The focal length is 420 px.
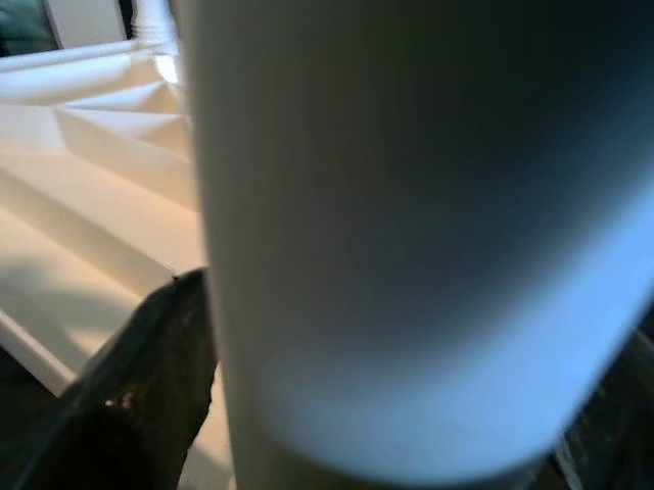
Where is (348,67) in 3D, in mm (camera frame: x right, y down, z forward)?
(2, -17, 40)

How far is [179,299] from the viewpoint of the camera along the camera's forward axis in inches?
2.77

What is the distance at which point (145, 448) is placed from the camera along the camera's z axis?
6.2 cm

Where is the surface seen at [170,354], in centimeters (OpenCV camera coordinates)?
(-2.5, 1.8, 6.5)

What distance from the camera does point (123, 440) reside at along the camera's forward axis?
5.8cm

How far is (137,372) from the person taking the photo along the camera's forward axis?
2.30 inches

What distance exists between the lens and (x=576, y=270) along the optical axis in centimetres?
5.1

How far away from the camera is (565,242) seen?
4.8 centimetres

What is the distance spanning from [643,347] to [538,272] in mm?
24

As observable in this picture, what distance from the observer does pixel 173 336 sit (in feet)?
0.217

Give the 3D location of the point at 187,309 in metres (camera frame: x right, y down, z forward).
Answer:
(-0.024, 0.012, 0.071)

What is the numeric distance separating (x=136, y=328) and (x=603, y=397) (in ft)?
0.233

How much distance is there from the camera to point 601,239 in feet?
0.162

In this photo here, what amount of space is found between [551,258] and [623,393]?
27 millimetres

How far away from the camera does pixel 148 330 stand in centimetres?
6.3

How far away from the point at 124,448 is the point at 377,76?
0.197 feet
